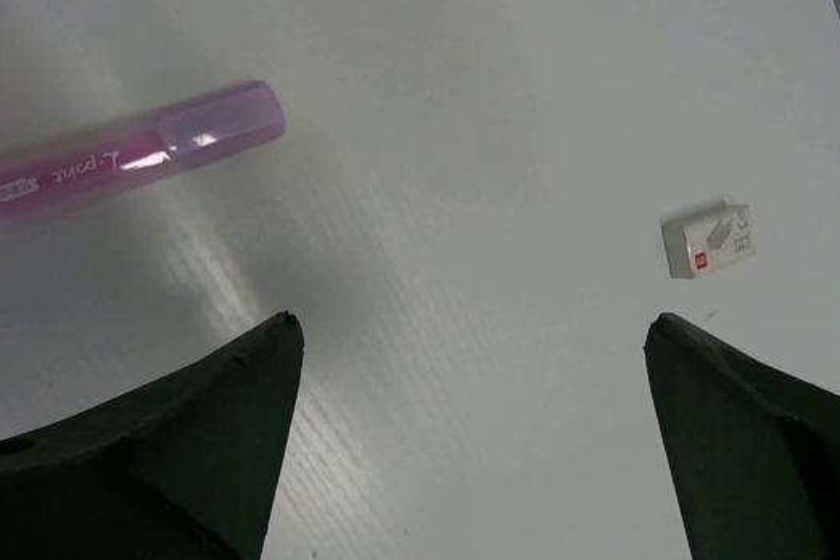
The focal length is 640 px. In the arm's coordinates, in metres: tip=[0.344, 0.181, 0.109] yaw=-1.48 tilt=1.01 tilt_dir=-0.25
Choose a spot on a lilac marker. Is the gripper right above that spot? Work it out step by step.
Lilac marker: pixel (187, 135)
Spot straight below the gripper: (331, 306)
Offset right in the image ≈ -0.057 m
Offset up in the image ≈ 0.062 m
Image right, in the arm's axes = (cos(yaw), sin(yaw)) = (cos(-1.48), sin(-1.48)) = (0.091, -0.996)
Image up, in the arm's axes = (-sin(yaw), cos(yaw)) = (0.996, 0.091)
Move = offset right * image right + offset up * image up = -0.057 * (0.091, -0.996) + 0.062 * (0.996, 0.091) = (0.057, 0.062) m
Target = tip + move = (0.344, 0.181) + (0.057, 0.062) = (0.401, 0.243) m
Length of the move = sqrt(0.057^2 + 0.062^2) = 0.084 m
Lined up (within 0.02 m)? 0.084 >= 0.02, so no
